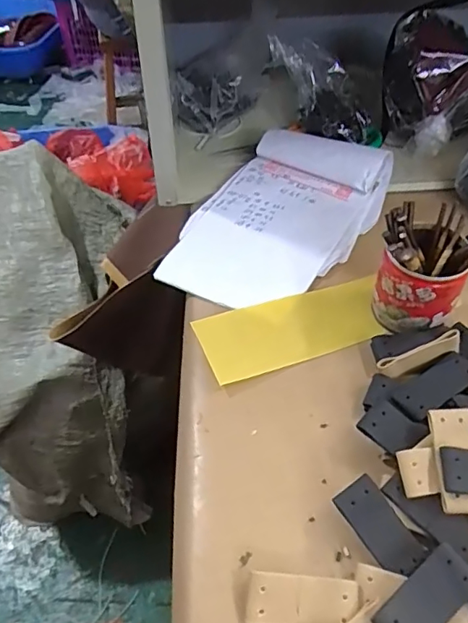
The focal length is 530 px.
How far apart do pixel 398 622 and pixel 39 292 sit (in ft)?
2.25

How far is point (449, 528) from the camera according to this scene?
308 mm

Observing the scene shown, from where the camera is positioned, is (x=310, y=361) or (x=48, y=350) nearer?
(x=310, y=361)

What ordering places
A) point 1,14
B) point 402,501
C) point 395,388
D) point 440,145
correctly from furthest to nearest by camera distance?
point 1,14 > point 440,145 > point 395,388 > point 402,501

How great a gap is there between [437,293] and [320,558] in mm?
199

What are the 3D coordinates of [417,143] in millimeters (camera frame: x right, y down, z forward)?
(198, -182, 570)

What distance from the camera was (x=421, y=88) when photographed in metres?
0.52

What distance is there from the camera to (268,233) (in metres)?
0.50

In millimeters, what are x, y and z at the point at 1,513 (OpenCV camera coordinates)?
(-440, 382, 1005)

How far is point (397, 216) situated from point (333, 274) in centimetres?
9.3

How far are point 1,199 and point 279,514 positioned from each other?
0.71 metres

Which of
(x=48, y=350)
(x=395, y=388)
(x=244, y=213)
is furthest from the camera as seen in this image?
(x=48, y=350)

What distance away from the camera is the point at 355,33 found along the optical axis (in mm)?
665

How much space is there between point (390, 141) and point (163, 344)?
363mm

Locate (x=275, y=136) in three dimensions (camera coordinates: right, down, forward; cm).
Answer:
(4.4, -18.4, 55.6)

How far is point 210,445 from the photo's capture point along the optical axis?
36.6cm

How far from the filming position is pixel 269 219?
1.672 ft

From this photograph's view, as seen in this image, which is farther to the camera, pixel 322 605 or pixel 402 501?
pixel 402 501

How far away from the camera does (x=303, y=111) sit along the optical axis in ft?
1.98

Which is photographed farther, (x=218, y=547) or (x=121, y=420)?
(x=121, y=420)

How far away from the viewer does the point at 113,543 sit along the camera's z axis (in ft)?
3.14

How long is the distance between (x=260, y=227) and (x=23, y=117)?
163.1 cm

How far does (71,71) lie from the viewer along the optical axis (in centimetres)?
198.2
